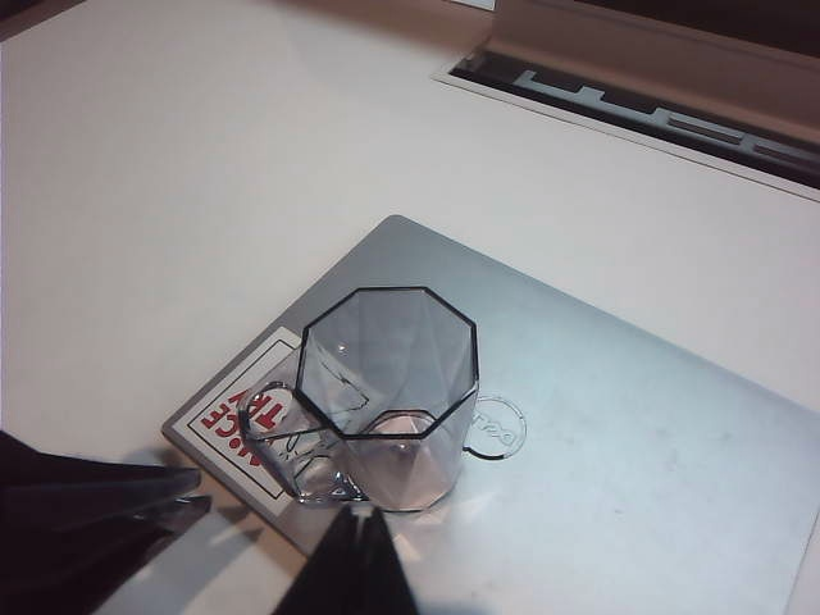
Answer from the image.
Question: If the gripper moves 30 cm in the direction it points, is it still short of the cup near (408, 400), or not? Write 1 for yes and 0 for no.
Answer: 0

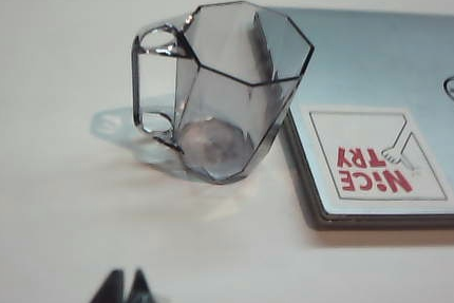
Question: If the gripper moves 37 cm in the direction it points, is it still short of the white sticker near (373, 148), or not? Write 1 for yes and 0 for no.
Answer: 0

